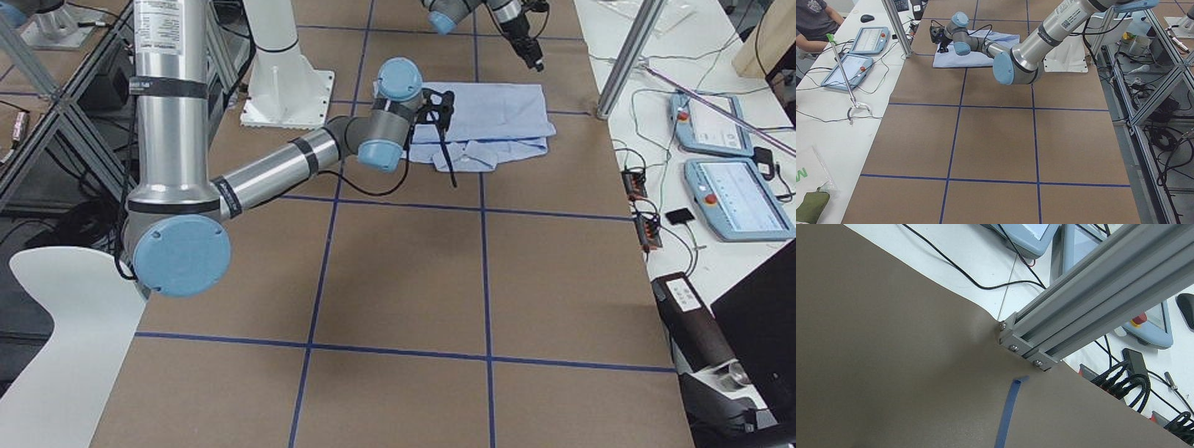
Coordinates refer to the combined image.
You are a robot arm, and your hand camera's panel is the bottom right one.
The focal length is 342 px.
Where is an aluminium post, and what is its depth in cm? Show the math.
Position in the image: (1091, 295)
Edges: (1089, 254), (1137, 314)
Size in pixels = sqrt((1137 - 1089)**2 + (314 - 254)**2) = 77 px
Physical size ~ 6.4 cm
Depth = focal length * physical size / size in pixels = 342 * 6.4 / 77 = 28.4 cm
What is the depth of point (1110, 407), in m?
0.41
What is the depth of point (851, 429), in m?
0.25
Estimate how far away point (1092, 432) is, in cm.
37.7
